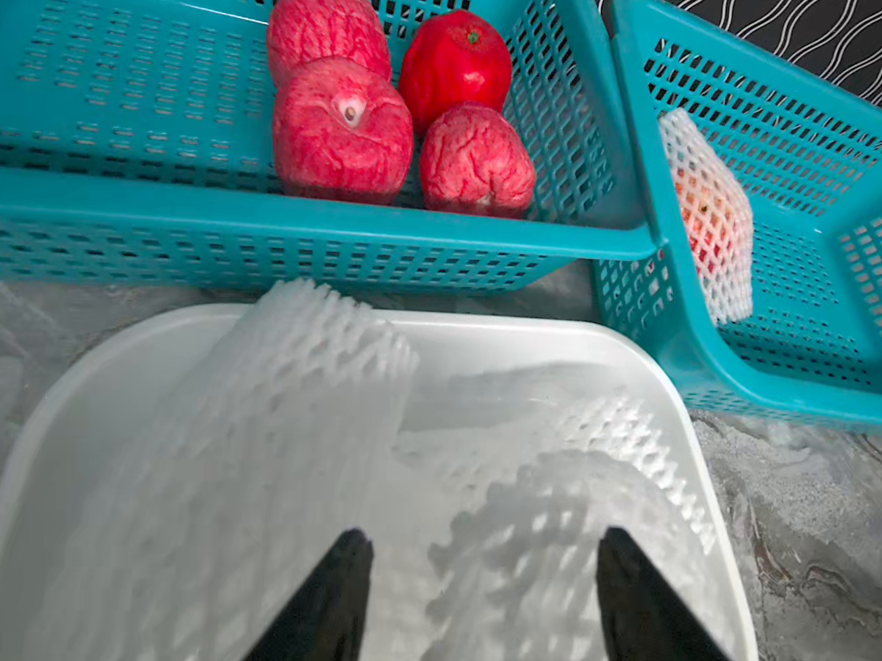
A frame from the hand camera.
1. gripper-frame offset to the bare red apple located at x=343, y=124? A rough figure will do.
left: 7cm, up: 6cm, forward: 17cm
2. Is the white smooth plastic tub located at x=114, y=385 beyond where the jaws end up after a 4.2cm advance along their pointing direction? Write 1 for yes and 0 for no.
1
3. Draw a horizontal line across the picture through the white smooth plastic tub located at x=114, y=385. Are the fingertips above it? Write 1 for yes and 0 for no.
0
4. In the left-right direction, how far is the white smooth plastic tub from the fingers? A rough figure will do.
left: 12cm
